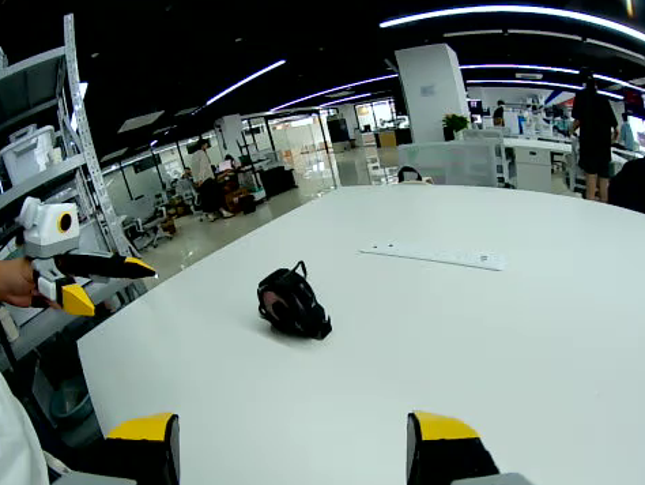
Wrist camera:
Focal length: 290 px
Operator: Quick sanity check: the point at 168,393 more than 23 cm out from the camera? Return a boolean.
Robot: True
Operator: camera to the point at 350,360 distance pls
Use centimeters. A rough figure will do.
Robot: 32 cm
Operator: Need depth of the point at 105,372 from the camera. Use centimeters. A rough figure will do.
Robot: 36 cm
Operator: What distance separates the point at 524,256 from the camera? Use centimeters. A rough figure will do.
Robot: 45 cm
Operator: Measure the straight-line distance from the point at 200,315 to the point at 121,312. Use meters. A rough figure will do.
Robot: 0.29 m
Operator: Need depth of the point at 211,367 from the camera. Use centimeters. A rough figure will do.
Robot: 35 cm
